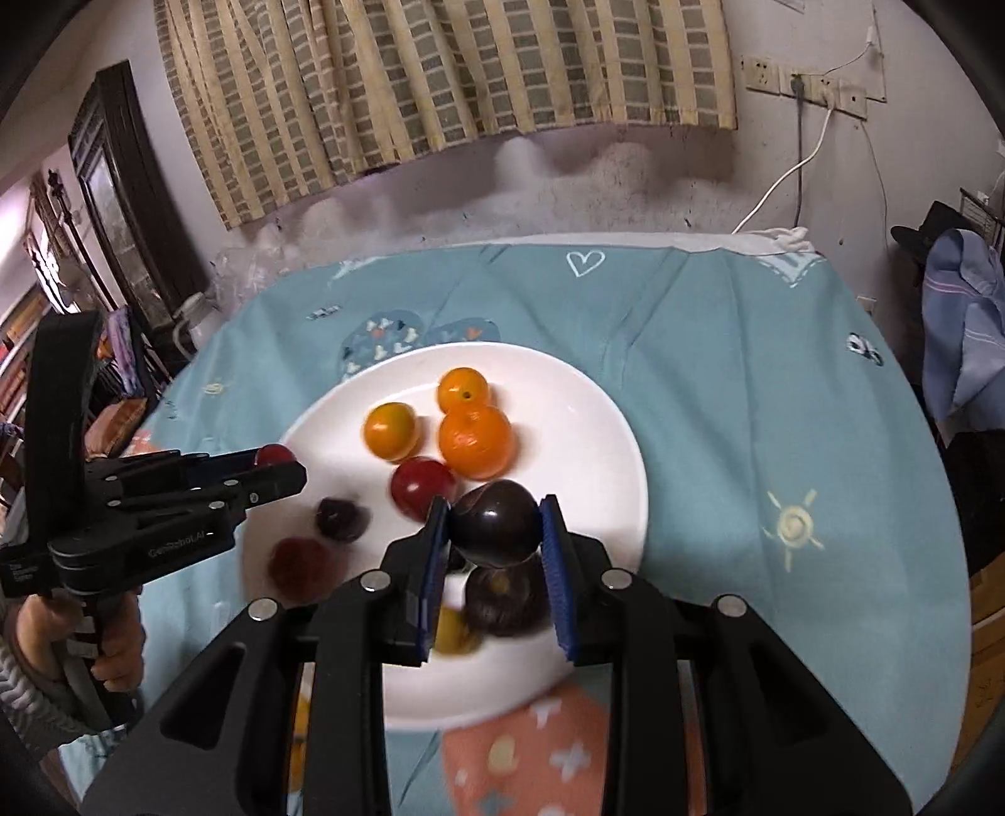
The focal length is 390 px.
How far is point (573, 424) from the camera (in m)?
0.233
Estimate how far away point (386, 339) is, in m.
0.362
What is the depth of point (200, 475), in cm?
16.5
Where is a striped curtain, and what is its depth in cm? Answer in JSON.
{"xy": [440, 82], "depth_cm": 55.4}
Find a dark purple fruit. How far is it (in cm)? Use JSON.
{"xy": [497, 525], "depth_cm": 11.1}
